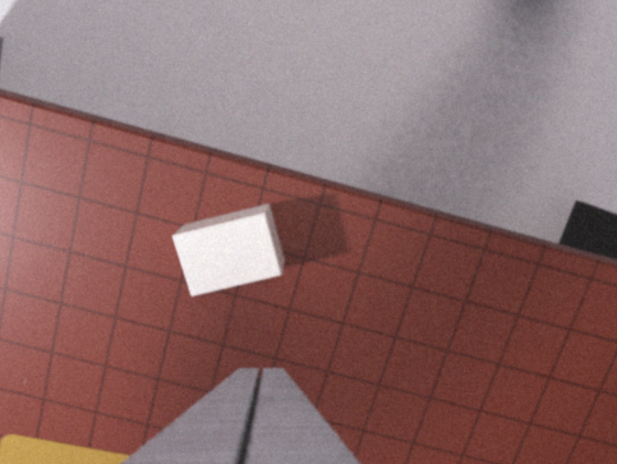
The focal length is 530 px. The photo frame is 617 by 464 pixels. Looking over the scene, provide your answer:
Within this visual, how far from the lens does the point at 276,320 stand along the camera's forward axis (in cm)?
35.4

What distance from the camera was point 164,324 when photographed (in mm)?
355

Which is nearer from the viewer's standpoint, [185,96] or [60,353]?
[60,353]

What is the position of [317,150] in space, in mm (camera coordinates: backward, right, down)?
(-932, 16, -143)

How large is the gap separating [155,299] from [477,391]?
0.226 m

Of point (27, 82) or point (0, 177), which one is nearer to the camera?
point (0, 177)

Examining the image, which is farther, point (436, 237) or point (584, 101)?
point (584, 101)

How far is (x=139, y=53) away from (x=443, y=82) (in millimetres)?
514

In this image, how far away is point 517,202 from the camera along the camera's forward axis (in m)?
0.950

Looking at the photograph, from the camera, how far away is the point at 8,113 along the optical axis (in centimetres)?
32.4

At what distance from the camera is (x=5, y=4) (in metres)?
0.881

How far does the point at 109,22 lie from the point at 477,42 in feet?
2.004

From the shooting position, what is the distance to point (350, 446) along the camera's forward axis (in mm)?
376

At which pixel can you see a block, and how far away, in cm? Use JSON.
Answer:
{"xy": [230, 249], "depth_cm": 31.0}

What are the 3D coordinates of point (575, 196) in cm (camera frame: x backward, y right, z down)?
(-94.7, 47.4, -6.3)

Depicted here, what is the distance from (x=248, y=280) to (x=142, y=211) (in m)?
0.084

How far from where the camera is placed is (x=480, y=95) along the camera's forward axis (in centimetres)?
90.8

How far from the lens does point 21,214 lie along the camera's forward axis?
1.111 ft
